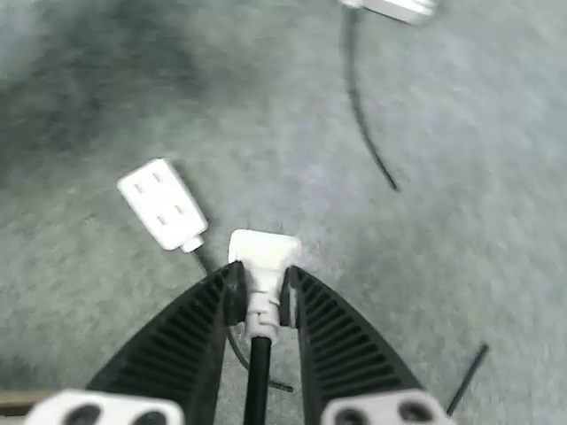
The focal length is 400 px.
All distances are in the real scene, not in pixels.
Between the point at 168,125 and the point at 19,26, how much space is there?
0.313ft

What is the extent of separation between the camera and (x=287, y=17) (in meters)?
0.263

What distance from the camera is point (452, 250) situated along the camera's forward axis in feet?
1.016

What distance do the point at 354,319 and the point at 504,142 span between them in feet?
0.896

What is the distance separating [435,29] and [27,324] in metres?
0.334

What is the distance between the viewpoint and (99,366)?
9.87 inches

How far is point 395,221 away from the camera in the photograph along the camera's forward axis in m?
0.295

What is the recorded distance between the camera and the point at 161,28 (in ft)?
0.798

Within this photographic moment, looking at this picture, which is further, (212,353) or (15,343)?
(15,343)

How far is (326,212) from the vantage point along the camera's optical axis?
27.9 centimetres

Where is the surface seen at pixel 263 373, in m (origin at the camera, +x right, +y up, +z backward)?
(-0.008, -0.045, -0.113)

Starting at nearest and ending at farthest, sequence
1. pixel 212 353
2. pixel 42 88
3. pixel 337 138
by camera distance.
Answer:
pixel 212 353 → pixel 42 88 → pixel 337 138

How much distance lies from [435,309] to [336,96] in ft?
0.585

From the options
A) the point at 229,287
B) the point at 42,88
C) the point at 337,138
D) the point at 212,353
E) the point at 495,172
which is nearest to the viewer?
the point at 212,353

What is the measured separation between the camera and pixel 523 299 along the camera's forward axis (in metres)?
0.332

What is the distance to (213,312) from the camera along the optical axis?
10.7 centimetres

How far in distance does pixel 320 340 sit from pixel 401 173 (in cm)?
21.7

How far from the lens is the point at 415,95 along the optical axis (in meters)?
0.291

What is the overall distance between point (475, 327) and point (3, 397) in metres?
0.333

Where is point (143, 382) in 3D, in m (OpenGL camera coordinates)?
(-0.029, -0.034, -0.080)

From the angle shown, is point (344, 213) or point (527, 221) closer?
point (344, 213)

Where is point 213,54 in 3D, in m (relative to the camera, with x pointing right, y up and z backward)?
(-0.049, 0.100, -0.252)
